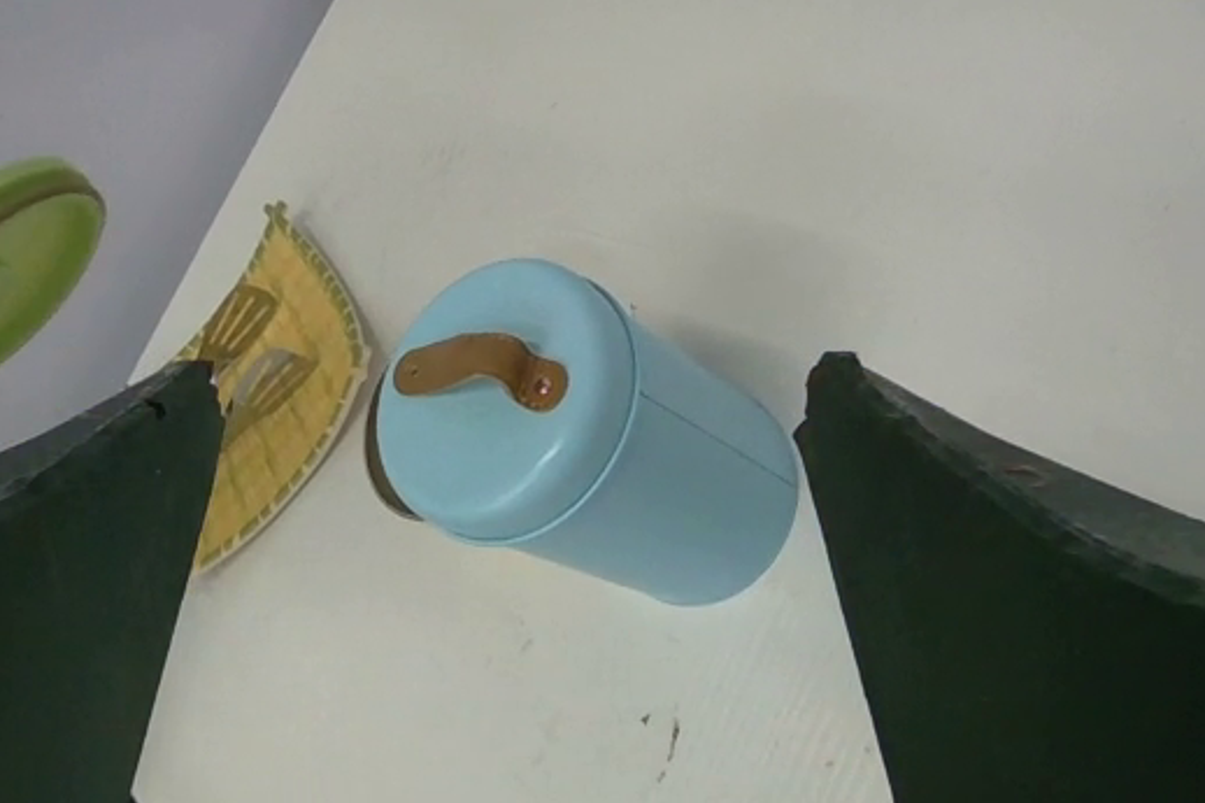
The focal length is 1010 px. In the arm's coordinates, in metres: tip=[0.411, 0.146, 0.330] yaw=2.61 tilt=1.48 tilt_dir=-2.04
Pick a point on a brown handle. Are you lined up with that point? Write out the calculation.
Brown handle: pixel (485, 352)
Where the gripper would land if it went straight down: (1061, 688)
Error right in the picture ≈ -0.118 m
Error up in the picture ≈ 0.100 m
Picture right, in the arm's axes = (cos(yaw), sin(yaw)) = (cos(2.61), sin(2.61)) = (-0.862, 0.507)
Picture up, in the arm's axes = (-sin(yaw), cos(yaw)) = (-0.507, -0.862)
Move = error right * picture right + error up * picture up = -0.118 * (-0.862, 0.507) + 0.100 * (-0.507, -0.862) = (0.051, -0.146) m
New position = tip + move = (0.411, 0.146) + (0.051, -0.146) = (0.462, 0.000) m
Length of the move = sqrt(0.051^2 + (-0.146)^2) = 0.155 m
Lined up (within 0.02 m)? 0.155 >= 0.02, so no
